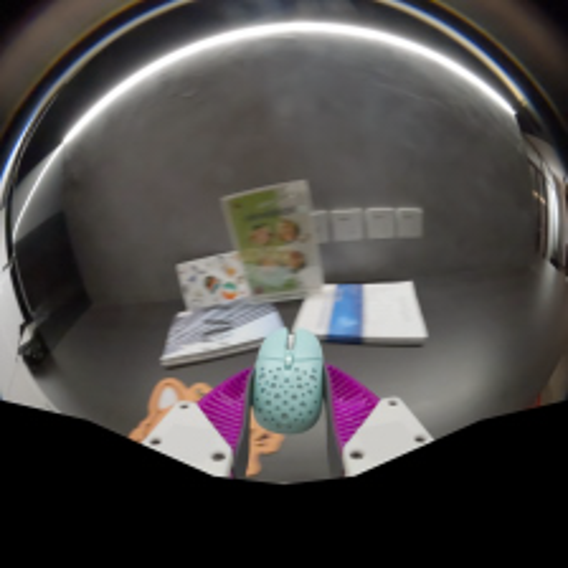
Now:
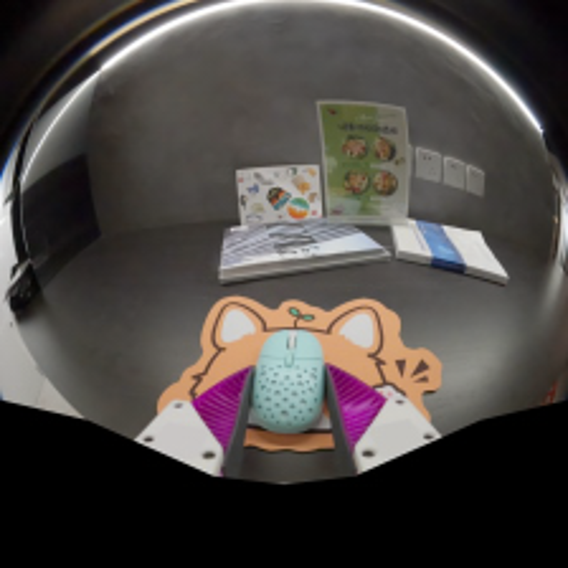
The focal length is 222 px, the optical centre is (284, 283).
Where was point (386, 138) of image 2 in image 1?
[288, 219]
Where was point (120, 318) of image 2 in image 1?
[110, 387]
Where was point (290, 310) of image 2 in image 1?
[196, 390]
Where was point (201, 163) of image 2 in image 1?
[154, 255]
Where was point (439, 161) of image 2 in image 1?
[360, 216]
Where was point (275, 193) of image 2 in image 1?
[208, 281]
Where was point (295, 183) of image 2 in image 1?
[224, 269]
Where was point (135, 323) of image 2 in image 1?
[118, 392]
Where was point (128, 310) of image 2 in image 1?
[114, 382]
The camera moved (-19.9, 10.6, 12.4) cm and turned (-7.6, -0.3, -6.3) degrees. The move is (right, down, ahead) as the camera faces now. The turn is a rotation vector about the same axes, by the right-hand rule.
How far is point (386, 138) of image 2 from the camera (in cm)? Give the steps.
Same point in image 1: (288, 219)
Lens distortion: too large to triangulate
Estimated depth ≈ 38.4 cm
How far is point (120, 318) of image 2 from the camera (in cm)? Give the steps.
Same point in image 1: (110, 387)
Lens distortion: too large to triangulate
Estimated depth ≈ 27.5 cm
